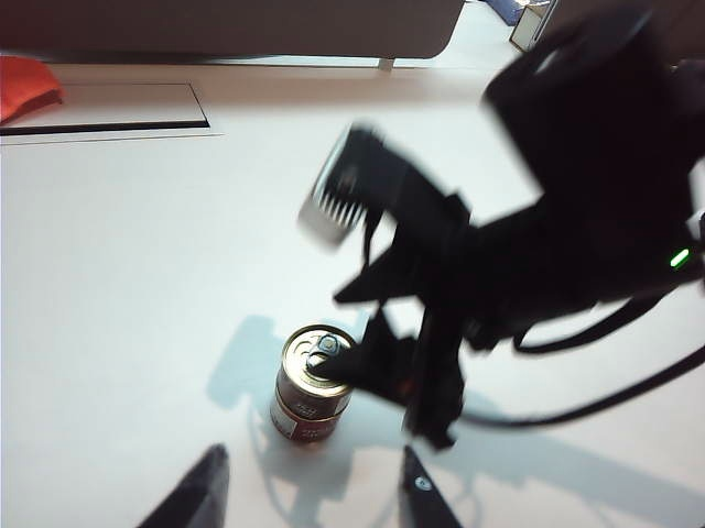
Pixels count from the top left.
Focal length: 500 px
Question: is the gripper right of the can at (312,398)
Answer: yes

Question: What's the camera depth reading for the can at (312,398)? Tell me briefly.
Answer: Roughly 315 millimetres from the viewpoint.

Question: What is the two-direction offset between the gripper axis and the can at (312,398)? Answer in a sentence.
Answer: Move the gripper 24 millimetres to the left and 147 millimetres down.

